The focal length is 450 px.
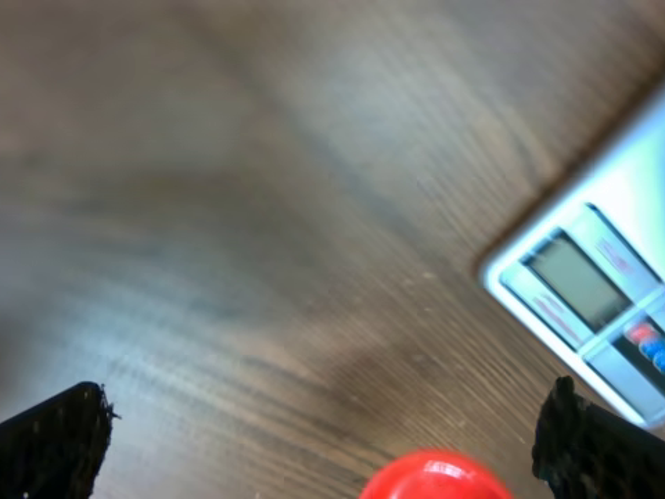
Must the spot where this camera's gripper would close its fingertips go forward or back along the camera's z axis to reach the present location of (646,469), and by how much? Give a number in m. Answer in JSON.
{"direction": "back", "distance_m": 0.030}

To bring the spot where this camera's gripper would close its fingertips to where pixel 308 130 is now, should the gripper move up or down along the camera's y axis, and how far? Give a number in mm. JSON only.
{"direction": "up", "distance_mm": 88}

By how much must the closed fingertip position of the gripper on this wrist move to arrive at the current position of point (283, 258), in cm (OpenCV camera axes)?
(-2.3, -3.0, 12.6)

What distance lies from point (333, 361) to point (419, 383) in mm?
52

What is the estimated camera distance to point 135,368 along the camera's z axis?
0.751 feet

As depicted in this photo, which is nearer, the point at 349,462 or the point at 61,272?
the point at 61,272

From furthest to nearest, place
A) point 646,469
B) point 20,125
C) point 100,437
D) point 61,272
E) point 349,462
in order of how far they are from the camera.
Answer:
point 349,462, point 61,272, point 20,125, point 100,437, point 646,469

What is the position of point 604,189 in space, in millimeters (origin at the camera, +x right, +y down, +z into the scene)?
(126, -28, 207)

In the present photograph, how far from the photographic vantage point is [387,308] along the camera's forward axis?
9.28 inches

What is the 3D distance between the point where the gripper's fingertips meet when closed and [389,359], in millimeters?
156

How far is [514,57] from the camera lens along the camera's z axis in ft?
0.68

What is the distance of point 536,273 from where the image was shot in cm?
22.0

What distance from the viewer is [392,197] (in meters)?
0.22

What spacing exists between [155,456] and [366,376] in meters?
0.12

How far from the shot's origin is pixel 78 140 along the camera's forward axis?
19.4 cm

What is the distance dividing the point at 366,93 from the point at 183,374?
0.548 ft

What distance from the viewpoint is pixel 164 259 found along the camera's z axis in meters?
0.21

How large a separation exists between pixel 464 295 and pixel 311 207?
0.10 m

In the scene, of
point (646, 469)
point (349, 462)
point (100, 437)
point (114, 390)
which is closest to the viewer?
point (646, 469)

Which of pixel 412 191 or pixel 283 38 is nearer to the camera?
pixel 283 38

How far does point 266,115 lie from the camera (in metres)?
0.20

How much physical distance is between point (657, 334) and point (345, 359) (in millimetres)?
166

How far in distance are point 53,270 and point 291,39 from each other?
0.500ft

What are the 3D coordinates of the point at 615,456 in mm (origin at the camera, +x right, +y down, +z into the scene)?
(45, 33, 72)

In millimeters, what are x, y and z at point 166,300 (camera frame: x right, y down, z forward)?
(-81, 25, 220)

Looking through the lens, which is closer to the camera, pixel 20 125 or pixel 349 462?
pixel 20 125

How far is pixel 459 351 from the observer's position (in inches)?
9.80
